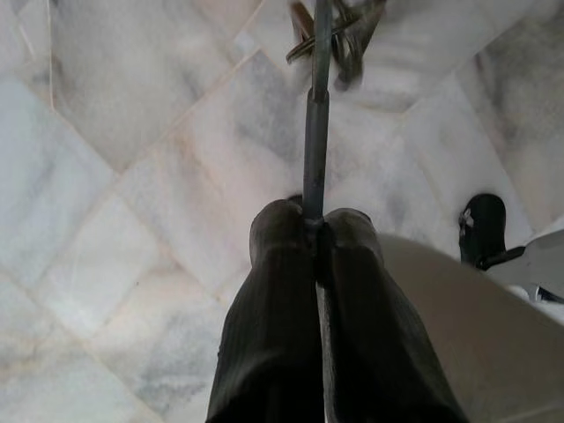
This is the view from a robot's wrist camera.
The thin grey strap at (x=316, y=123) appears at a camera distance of 3.5 in.
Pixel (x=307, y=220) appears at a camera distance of 3.6 in.
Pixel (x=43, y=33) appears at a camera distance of 25.1 in.
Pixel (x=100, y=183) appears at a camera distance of 26.0 in.
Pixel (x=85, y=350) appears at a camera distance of 27.4 in.
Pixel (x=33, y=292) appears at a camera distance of 27.1 in.
